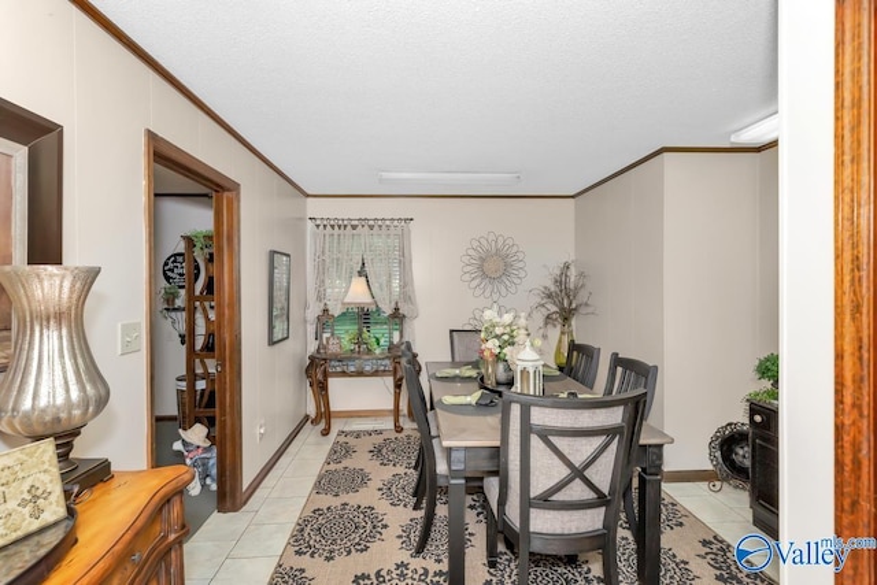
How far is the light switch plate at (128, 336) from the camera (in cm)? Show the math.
Edge pixels: (130, 321), (130, 354)
Actual size: about 13.9 cm
Size in the image = 354 - 321 = 33 px
Focal length: about 420 px
Depth = focal length * actual size / size in the image = 420 * 13.9 / 33 = 176.9 cm
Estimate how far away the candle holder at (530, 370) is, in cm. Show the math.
Edge pixels: (529, 338), (525, 394)
Actual size: about 30.4 cm
Size in the image = sqrt((529 - 525)^2 + (394 - 338)^2) = 56 px
Depth = focal length * actual size / size in the image = 420 * 30.4 / 56 = 228.0 cm
